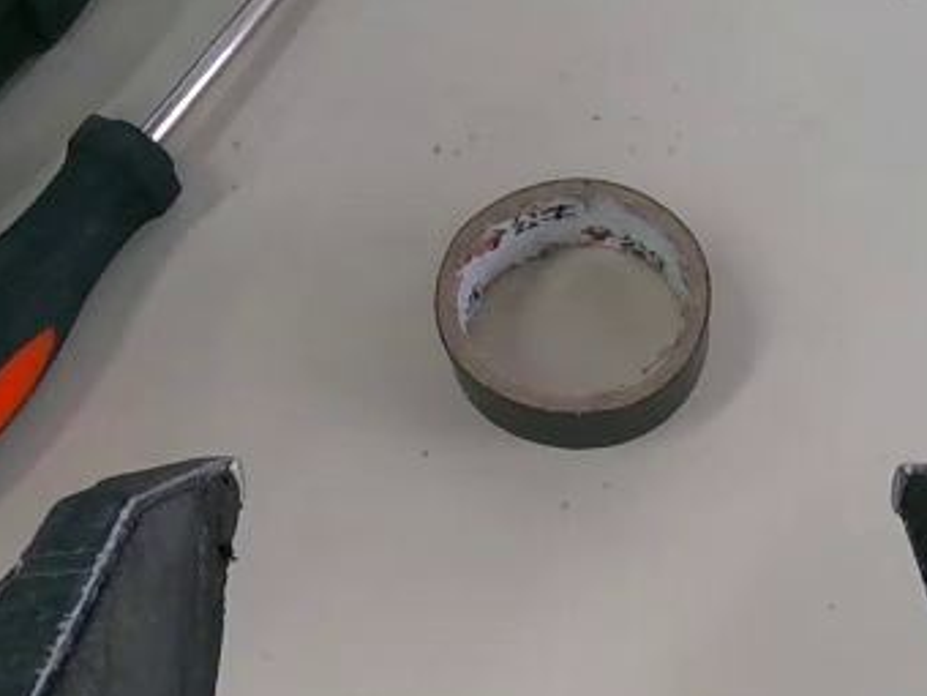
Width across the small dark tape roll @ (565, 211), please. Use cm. The true width of the small dark tape roll @ (565, 211) is 5.1 cm.
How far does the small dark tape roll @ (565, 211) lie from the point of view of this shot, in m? Looking through the camera, the small dark tape roll @ (565, 211) is about 0.220 m away.
